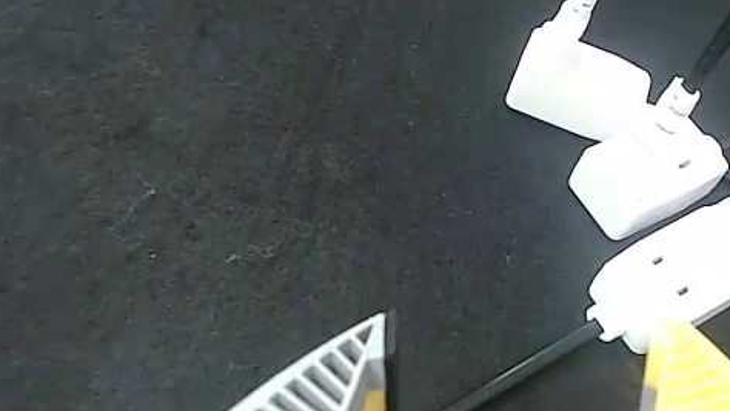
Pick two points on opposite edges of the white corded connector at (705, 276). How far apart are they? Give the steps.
Actual span ≈ 3.0 cm
Opposite edges: (674, 222), (724, 309)
Span in pixels = √((724 - 674)² + (309 - 222)²) = 100 px
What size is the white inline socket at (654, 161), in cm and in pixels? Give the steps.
Actual span ≈ 5.0 cm
Opposite edges: (587, 209), (699, 130)
Span in pixels = √((699 - 587)² + (209 - 130)²) = 137 px
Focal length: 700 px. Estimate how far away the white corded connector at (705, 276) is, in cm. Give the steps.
Distance = focal length · actual span / span in pixels = 700 · 3.0 / 100 = 21.0 cm
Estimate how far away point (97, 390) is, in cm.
18.8
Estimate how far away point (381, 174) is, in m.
0.24
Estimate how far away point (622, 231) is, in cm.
23.2
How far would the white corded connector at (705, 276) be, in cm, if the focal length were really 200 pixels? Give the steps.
Distance = focal length · actual span / span in pixels = 200 · 3.0 / 100 = 6.0 cm
